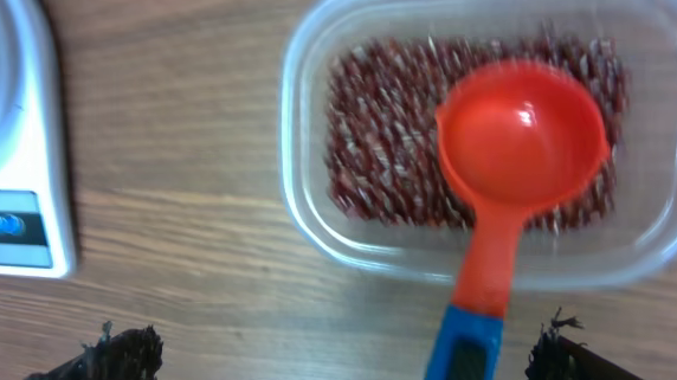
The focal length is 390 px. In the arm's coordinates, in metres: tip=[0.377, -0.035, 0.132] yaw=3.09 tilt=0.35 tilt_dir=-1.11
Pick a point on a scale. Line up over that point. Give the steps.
Scale: pixel (24, 243)
Where the gripper would land: (390, 240)
Offset right in the image ≈ -0.249 m
Offset up in the image ≈ -0.010 m
Image right, in the arm's axes = (cos(yaw), sin(yaw)) = (cos(3.09), sin(3.09)) = (-0.999, 0.052)
Image up, in the arm's axes = (-sin(yaw), cos(yaw)) = (-0.052, -0.999)
Move = offset right × image right + offset up × image up = -0.249 × (-0.999, 0.052) + (-0.010) × (-0.052, -0.999) = (0.249, -0.003) m
Target = tip + move = (0.377, -0.035) + (0.249, -0.003) = (0.626, -0.038) m
Length of the move = √(0.249² + (-0.003)²) = 0.249 m
Lined up before moving (within 0.02 m)? 0.249 ≥ 0.02, so no
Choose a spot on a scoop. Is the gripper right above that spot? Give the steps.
Scoop: pixel (523, 147)
Where the gripper would land: (390, 240)
Offset right in the image ≈ 0.060 m
Offset up in the image ≈ 0.053 m
Image right, in the arm's axes = (cos(yaw), sin(yaw)) = (cos(3.09), sin(3.09)) = (-0.999, 0.052)
Image up, in the arm's axes = (-sin(yaw), cos(yaw)) = (-0.052, -0.999)
Move = offset right × image right + offset up × image up = 0.060 × (-0.999, 0.052) + 0.053 × (-0.052, -0.999) = (-0.063, -0.050) m
Target = tip + move = (0.377, -0.035) + (-0.063, -0.050) = (0.314, -0.085) m
Length of the move = √((-0.063)² + (-0.050)²) = 0.080 m
Lined up (within 0.02 m)? 0.080 ≥ 0.02, so no
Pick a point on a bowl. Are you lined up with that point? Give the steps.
Bowl: pixel (668, 32)
Where the gripper would land: (390, 240)
Offset right in the image ≈ 0.135 m
Offset up in the image ≈ 0.111 m
Image right, in the arm's axes = (cos(yaw), sin(yaw)) = (cos(3.09), sin(3.09)) = (-0.999, 0.052)
Image up, in the arm's axes = (-sin(yaw), cos(yaw)) = (-0.052, -0.999)
Move = offset right × image right + offset up × image up = 0.135 × (-0.999, 0.052) + 0.111 × (-0.052, -0.999) = (-0.141, -0.104) m
Target = tip + move = (0.377, -0.035) + (-0.141, -0.104) = (0.236, -0.139) m
Length of the move = √((-0.141)² + (-0.104)²) = 0.175 m
Lined up (within 0.02 m)? 0.175 ≥ 0.02, so no
